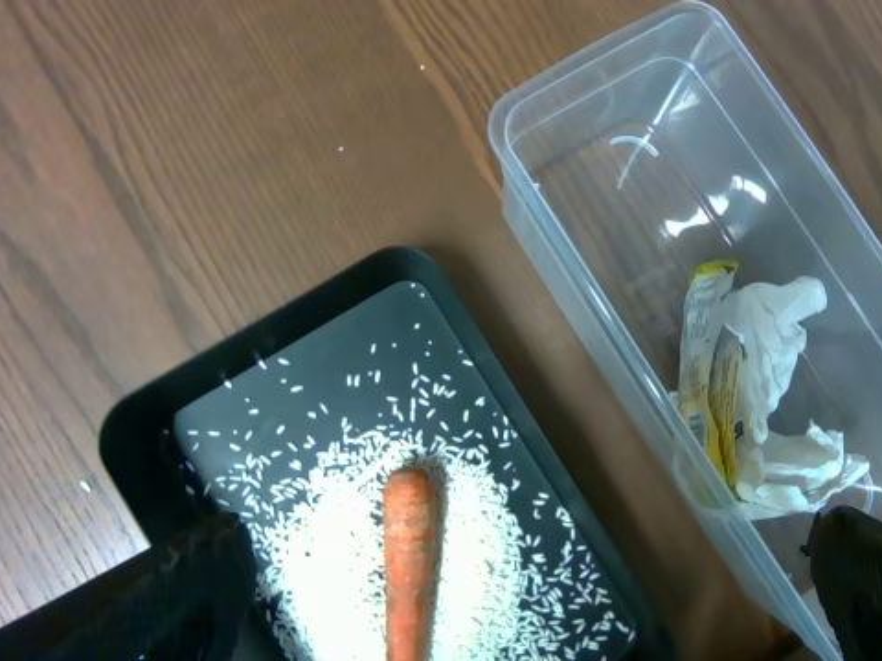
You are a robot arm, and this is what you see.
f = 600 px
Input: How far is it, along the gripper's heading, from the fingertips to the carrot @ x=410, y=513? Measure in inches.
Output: About 6.6in.
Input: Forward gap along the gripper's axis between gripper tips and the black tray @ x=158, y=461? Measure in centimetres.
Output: 18.4cm.
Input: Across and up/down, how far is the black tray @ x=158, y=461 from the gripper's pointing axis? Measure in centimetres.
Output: It's 19.8cm left and 13.1cm down.
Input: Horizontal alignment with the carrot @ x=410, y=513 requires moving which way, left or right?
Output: Pretty sure it's left.
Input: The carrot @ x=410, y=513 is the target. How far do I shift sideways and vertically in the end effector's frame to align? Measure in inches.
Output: Move 2.4in left and 5.9in down.
